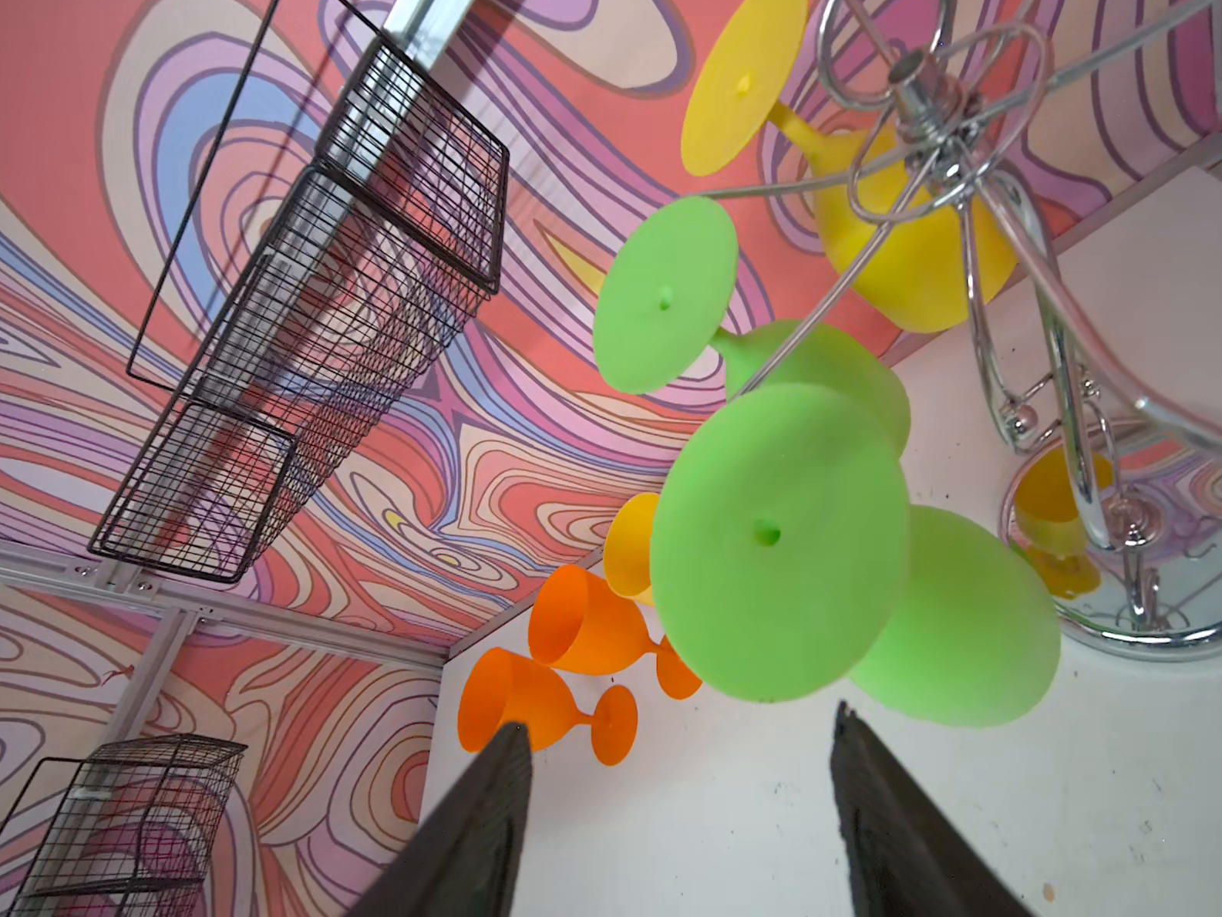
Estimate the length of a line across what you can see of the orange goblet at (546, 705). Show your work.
Real size ~ 18.5 cm
Edges: (461, 697), (637, 714)
Size in the image = sqrt((637 - 461)**2 + (714 - 697)**2) = 177 px
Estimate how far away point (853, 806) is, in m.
0.08
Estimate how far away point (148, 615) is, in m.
0.71
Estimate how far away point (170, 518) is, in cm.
62.5
